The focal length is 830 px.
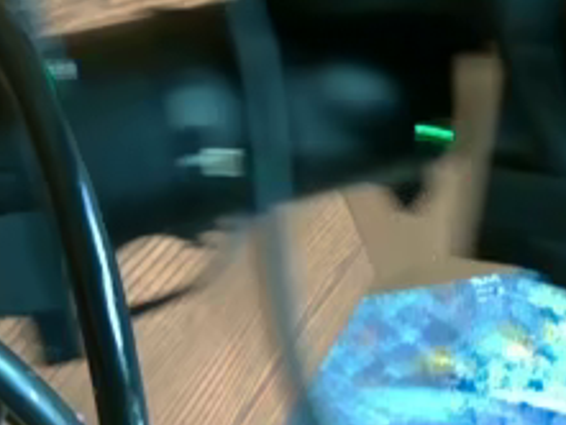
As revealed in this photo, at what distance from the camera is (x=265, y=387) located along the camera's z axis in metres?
0.79

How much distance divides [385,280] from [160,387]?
1.483ft

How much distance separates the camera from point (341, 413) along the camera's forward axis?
3.903ft

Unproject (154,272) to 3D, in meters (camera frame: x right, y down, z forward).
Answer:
(-0.108, 0.050, 0.687)

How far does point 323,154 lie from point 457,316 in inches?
34.57

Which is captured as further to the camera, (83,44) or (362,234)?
(362,234)

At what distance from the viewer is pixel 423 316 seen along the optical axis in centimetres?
107.1

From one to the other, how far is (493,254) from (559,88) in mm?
41

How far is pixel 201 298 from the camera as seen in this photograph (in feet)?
2.41

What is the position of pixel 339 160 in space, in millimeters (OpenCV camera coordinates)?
(13, -13, 212)

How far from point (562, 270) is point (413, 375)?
36.82 inches

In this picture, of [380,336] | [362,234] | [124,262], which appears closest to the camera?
[124,262]

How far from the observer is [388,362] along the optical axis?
1121 mm

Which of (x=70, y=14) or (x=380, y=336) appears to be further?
(x=380, y=336)

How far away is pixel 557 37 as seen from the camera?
20.5 centimetres

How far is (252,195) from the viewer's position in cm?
21.0

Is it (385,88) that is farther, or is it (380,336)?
(380,336)

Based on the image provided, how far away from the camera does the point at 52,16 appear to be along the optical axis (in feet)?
2.13

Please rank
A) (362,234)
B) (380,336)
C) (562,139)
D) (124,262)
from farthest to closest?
(380,336) > (362,234) > (124,262) > (562,139)

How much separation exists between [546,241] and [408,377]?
0.95 metres

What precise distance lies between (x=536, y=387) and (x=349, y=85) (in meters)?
0.93

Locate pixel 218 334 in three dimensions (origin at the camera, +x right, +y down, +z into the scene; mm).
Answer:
(-59, 109, 746)

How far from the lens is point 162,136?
195mm
